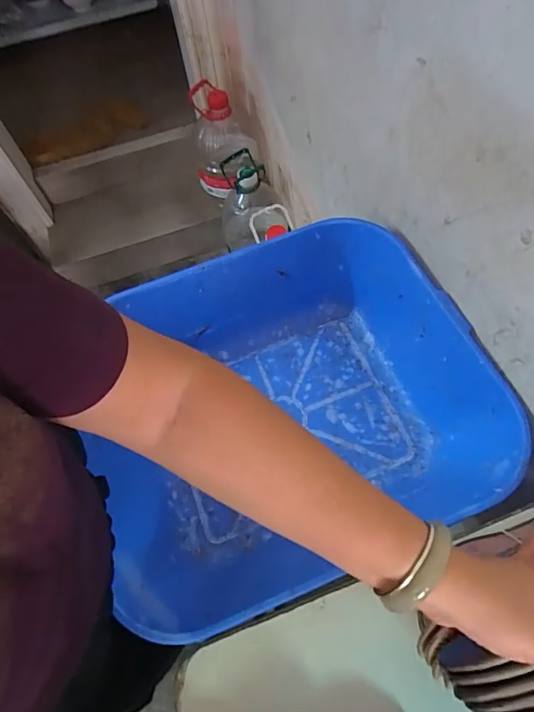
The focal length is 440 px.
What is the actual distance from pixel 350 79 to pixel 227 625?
0.854 meters

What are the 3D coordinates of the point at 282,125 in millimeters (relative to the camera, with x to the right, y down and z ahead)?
(43, -626, 1167)

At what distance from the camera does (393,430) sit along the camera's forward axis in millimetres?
763

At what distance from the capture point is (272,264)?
80.4cm

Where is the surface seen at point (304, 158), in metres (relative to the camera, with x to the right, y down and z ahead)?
(0.100, -0.529, 1.153)

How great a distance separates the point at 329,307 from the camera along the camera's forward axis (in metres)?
0.877

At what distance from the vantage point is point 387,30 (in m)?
0.605

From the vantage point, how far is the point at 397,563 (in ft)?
1.002

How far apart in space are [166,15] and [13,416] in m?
2.068

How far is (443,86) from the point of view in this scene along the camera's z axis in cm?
53.7

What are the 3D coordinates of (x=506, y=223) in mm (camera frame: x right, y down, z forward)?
(285, -158, 513)

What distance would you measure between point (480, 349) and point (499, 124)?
0.307 metres

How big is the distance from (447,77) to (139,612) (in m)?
0.746

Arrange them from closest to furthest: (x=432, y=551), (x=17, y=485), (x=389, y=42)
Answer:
(x=17, y=485), (x=432, y=551), (x=389, y=42)

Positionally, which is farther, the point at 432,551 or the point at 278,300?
the point at 278,300

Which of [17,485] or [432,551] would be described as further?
[432,551]

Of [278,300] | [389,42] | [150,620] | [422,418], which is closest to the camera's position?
[150,620]

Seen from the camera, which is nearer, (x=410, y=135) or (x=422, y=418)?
(x=410, y=135)

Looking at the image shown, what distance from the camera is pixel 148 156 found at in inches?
64.68

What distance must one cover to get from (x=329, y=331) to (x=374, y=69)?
1.489 feet

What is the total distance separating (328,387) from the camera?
2.684 ft

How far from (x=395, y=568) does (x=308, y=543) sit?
0.062 m

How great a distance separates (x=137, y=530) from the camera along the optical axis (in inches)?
25.48
